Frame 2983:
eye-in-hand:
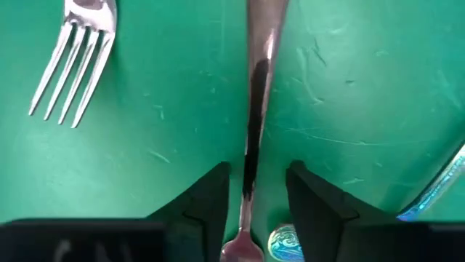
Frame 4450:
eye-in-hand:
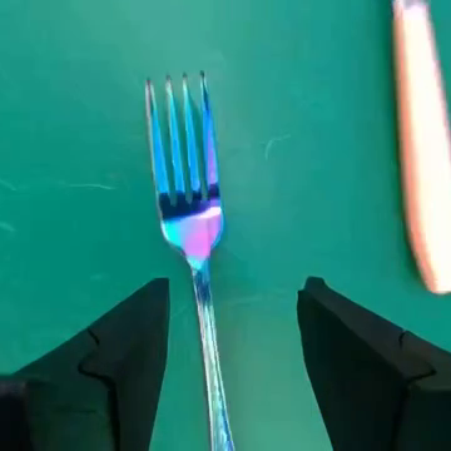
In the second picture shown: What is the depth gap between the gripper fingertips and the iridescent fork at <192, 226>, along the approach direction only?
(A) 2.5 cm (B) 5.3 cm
(B)
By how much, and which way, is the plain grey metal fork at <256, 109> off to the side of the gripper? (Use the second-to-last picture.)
0.2 cm left.
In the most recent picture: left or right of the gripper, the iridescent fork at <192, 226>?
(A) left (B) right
(A)
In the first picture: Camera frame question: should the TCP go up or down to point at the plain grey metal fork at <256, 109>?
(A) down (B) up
(B)
